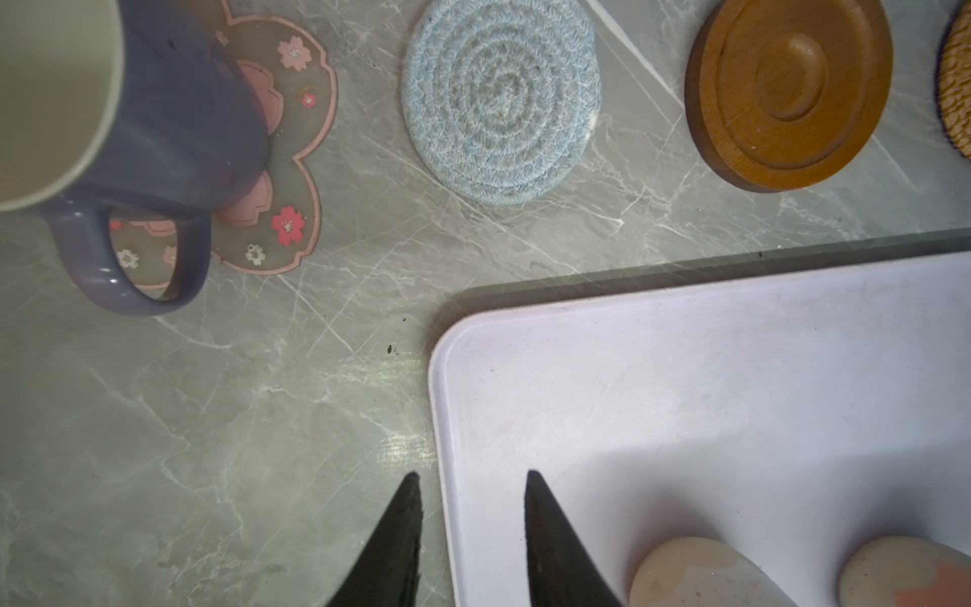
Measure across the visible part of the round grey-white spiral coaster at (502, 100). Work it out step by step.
Actual span ≈ 10.5 cm
Edge pixels: (401, 102), (601, 102)
Span in pixels = 601 − 401 = 200 px
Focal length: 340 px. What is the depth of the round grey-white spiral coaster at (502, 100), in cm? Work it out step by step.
Depth = focal length × actual span / span in pixels = 340 × 10.5 / 200 = 17.9 cm
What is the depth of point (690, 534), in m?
0.22
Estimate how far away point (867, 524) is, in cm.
23.2
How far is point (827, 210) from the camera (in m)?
0.20
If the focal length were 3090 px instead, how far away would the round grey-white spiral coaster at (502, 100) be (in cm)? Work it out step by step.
Depth = focal length × actual span / span in pixels = 3090 × 10.5 / 200 = 162.2 cm
